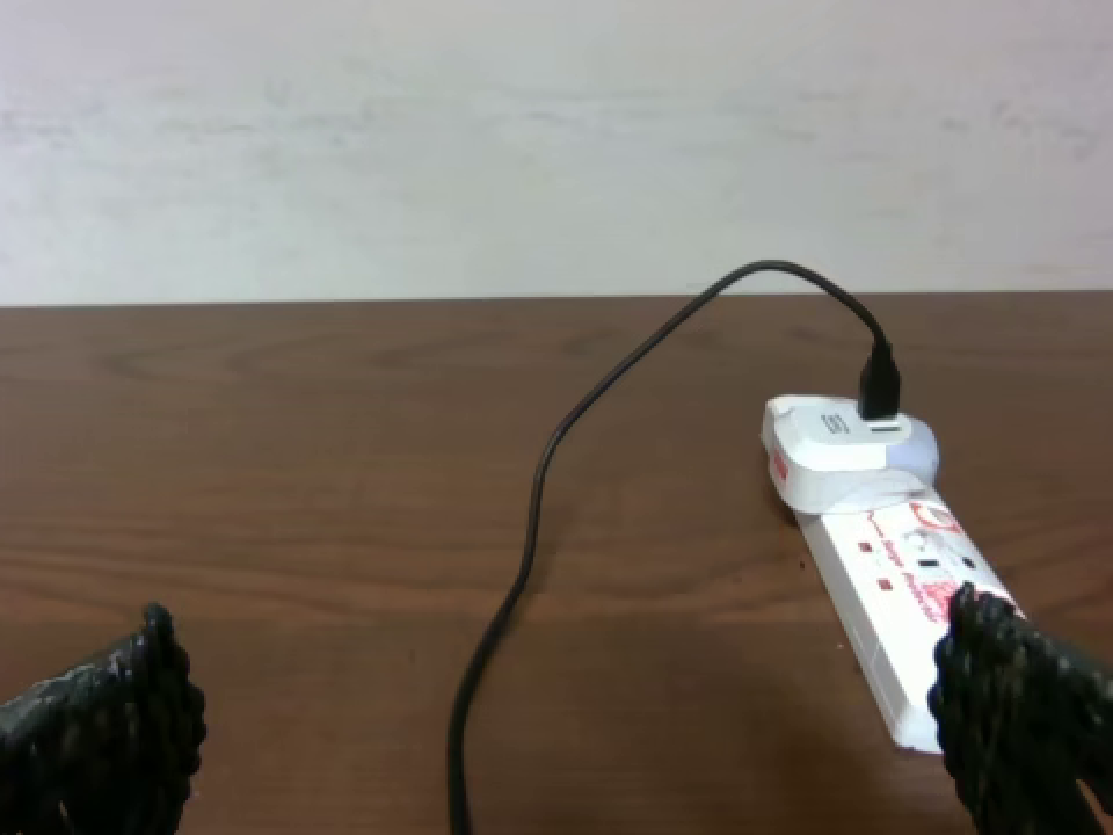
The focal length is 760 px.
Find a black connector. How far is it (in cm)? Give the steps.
Position in the image: (877, 404)
Edge pixels: (877, 417), (884, 341)
Size in pixels = √((884 - 877)² + (417 - 341)²) = 76 px
Actual size ≈ 3.5 cm
Depth = focal length · actual size / size in pixels = 760 · 3.5 / 76 = 35.0 cm
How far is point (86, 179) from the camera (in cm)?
57.2
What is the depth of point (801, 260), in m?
0.598
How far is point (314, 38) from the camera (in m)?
0.521
